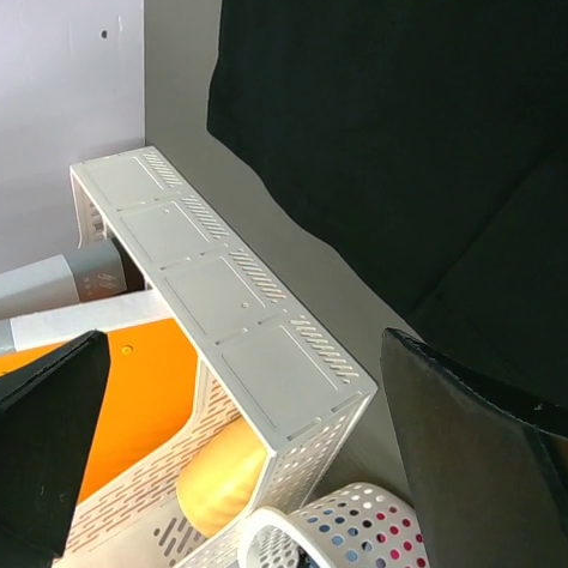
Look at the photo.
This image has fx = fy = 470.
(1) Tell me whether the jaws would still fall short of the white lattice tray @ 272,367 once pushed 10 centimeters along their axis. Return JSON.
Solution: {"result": false}
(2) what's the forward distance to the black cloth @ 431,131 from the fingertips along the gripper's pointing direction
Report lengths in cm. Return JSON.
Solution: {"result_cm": 11.0}
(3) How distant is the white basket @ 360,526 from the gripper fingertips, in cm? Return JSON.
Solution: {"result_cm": 22.0}
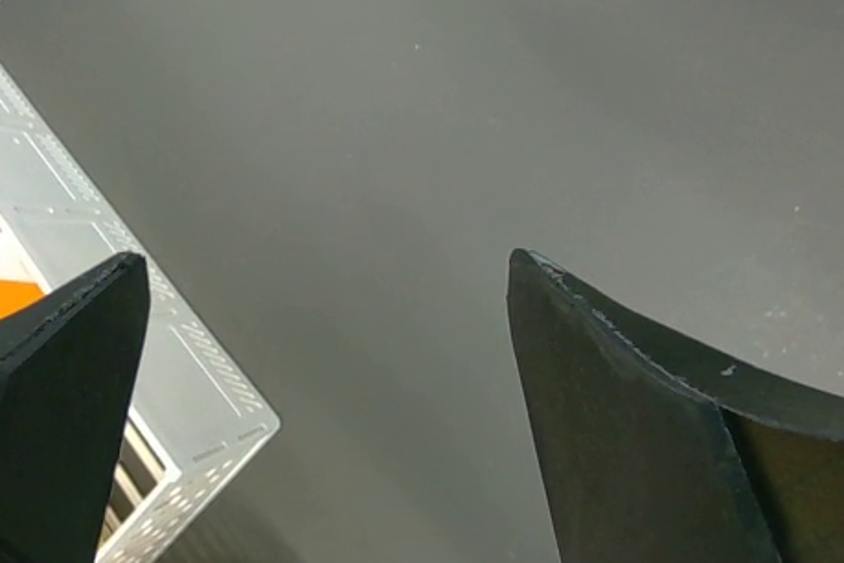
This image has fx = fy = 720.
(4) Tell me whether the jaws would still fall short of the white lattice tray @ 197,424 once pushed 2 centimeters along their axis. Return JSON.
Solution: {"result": true}
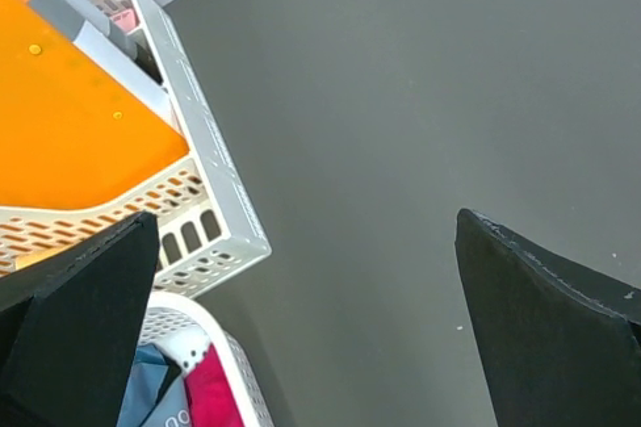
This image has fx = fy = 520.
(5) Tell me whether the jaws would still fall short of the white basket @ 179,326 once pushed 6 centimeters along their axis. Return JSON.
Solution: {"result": true}
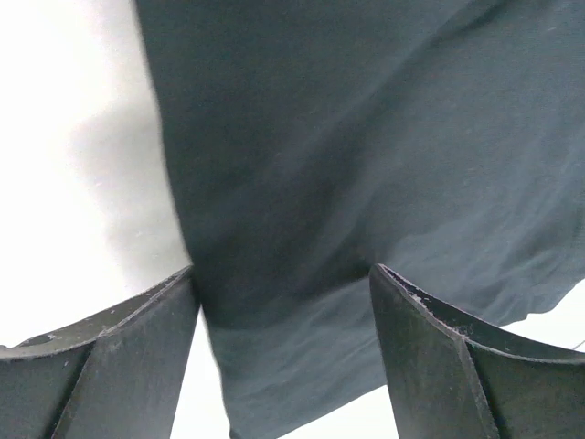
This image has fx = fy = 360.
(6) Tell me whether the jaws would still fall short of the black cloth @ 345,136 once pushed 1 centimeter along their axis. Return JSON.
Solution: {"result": true}
